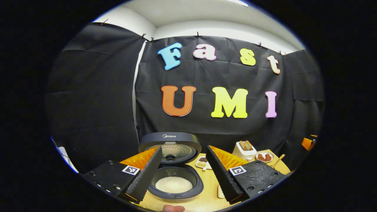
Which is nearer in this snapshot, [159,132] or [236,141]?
[159,132]

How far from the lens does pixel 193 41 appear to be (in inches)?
30.61

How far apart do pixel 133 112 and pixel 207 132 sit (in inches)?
28.76

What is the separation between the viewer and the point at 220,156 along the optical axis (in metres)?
0.10

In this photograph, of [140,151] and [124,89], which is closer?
[140,151]

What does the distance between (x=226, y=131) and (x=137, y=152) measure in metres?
0.95

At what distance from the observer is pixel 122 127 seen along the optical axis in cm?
67.3

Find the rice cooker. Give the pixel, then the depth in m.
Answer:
(173, 173), 0.349 m

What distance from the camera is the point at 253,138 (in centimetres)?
66.9

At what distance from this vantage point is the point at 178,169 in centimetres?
34.1

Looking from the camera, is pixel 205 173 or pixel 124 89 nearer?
pixel 205 173

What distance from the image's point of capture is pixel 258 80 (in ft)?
2.22

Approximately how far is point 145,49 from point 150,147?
44.38 inches

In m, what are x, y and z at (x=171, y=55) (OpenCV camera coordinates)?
(-0.174, -0.603, 0.812)

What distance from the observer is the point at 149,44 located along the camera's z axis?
0.81 metres

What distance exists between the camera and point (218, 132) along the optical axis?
0.75 m

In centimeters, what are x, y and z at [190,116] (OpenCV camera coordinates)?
(2.3, 8.9, 79.7)

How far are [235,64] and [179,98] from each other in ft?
2.11
